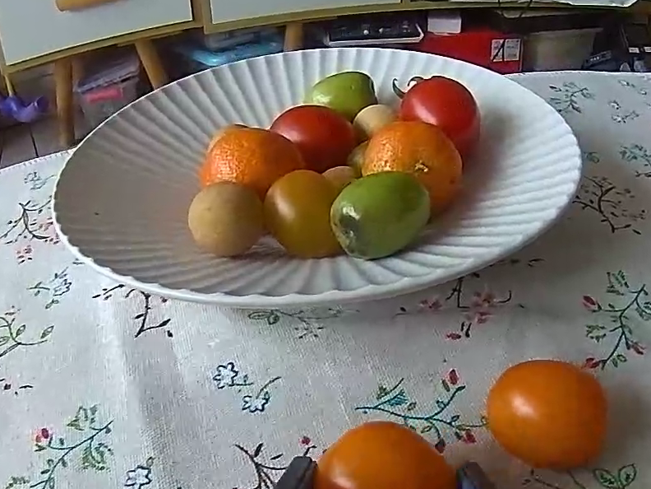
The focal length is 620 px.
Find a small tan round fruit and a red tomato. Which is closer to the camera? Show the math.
Small tan round fruit: pixel (228, 225), depth: about 19.7 cm
Red tomato: pixel (442, 102), depth: about 23.0 cm
Depths: 19.7 < 23.0
Answer: small tan round fruit
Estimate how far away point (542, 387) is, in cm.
15.9
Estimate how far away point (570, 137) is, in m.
0.225
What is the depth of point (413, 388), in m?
0.191
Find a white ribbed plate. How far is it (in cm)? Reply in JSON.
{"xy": [126, 188], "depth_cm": 23.0}
